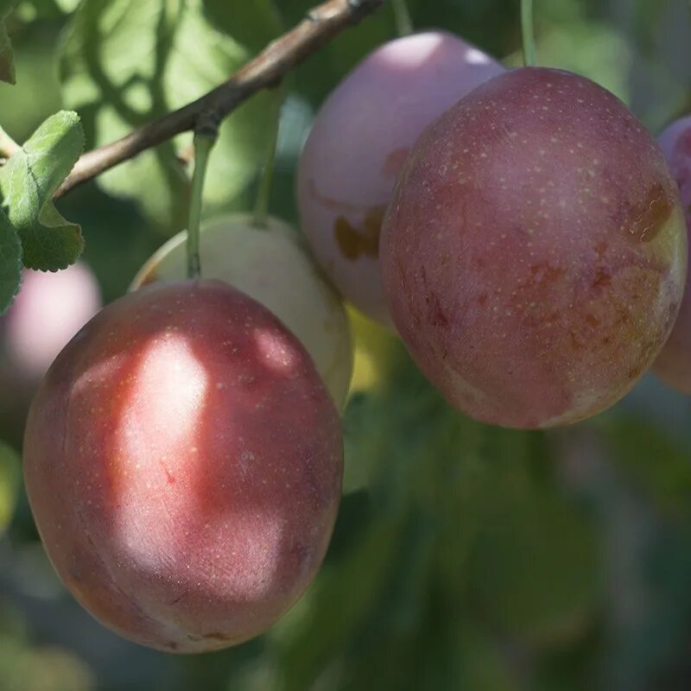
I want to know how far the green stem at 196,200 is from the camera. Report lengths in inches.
Roughly 9.3 inches from the viewpoint.
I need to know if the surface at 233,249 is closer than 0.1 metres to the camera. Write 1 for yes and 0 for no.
0
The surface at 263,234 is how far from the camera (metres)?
0.263 metres from the camera.
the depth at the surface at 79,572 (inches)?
About 8.5 inches.
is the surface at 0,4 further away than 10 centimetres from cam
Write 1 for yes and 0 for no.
1
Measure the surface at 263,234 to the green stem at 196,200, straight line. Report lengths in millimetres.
It comes to 29 millimetres.
